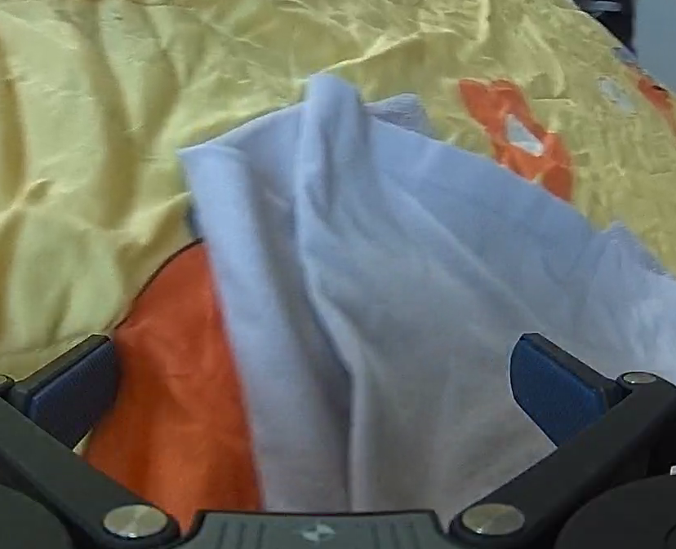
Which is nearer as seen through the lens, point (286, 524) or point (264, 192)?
point (286, 524)

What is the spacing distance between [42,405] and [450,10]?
0.413 metres

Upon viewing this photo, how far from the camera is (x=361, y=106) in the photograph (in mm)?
242

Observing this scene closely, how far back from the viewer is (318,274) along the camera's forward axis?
185mm

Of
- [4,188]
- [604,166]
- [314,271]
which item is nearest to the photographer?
[4,188]

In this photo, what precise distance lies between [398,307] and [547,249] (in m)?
0.121

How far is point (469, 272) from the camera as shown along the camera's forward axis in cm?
23.8

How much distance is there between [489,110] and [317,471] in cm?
26.6

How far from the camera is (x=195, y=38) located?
8.87 inches

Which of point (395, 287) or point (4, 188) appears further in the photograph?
point (395, 287)

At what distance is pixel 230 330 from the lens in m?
0.160

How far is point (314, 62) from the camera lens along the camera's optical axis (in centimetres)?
26.7

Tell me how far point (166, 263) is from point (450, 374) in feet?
0.320

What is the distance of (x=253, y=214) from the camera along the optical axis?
6.81 inches

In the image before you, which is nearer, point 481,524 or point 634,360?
point 481,524

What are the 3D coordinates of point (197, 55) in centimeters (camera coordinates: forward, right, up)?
(22.1, -5.5, 8.4)

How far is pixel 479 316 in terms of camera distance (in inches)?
8.83

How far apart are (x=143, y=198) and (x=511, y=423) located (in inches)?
5.64

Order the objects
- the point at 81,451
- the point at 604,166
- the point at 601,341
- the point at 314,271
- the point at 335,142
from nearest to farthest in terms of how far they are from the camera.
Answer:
the point at 81,451
the point at 314,271
the point at 335,142
the point at 601,341
the point at 604,166

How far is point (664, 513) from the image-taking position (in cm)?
6.1

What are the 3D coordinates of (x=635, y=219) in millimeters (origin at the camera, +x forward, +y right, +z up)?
(408, 217, 35)

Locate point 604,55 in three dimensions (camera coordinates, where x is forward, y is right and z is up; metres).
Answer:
(0.616, 0.306, 0.240)

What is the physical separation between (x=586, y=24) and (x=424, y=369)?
0.641m
